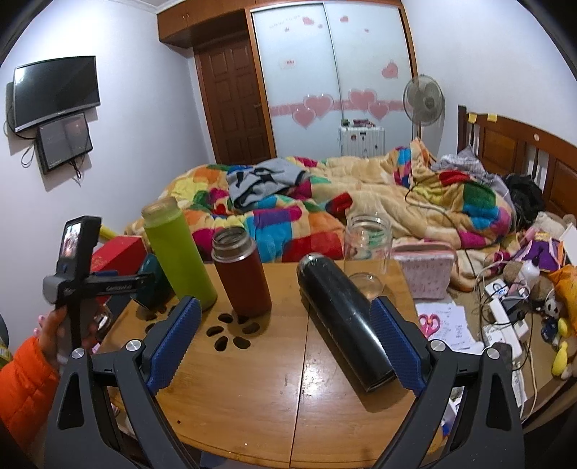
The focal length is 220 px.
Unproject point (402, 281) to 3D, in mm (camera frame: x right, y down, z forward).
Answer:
(199, 72, 331)

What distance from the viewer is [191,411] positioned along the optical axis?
189 millimetres

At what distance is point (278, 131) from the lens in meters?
2.086

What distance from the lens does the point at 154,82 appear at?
1562 mm

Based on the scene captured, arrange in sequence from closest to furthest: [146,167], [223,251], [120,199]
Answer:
[223,251] < [120,199] < [146,167]

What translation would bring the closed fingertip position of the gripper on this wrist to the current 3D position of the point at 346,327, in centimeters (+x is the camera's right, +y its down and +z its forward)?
(6.5, 5.9, 9.0)

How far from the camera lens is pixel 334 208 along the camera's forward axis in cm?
68.7

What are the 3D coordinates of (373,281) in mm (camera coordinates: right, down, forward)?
(128, 62, 300)

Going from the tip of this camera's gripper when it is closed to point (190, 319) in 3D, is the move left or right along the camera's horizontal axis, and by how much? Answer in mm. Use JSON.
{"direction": "left", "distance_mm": 49}

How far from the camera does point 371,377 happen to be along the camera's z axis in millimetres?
169

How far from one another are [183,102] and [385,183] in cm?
255.2

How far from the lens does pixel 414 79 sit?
116.4cm

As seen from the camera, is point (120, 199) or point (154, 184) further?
point (154, 184)

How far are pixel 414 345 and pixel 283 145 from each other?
2317 millimetres

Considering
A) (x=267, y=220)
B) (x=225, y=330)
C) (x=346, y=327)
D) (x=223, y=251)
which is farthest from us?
(x=267, y=220)

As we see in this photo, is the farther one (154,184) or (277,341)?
(154,184)

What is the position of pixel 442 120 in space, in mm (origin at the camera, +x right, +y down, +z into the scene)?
(1369, -1025, 1356)

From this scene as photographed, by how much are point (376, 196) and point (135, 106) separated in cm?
205.5

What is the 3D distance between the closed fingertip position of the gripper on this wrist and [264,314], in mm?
209

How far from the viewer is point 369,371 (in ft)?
0.572

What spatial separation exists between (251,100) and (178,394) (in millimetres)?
2975

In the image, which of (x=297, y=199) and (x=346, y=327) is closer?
(x=346, y=327)

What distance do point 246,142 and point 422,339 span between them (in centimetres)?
304.1

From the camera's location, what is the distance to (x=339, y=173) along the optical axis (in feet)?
3.426

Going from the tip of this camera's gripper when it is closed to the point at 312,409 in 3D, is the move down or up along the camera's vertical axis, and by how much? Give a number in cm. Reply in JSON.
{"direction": "down", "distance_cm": 14.8}

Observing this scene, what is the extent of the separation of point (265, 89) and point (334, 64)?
731 millimetres

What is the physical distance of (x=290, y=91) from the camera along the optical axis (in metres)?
1.836
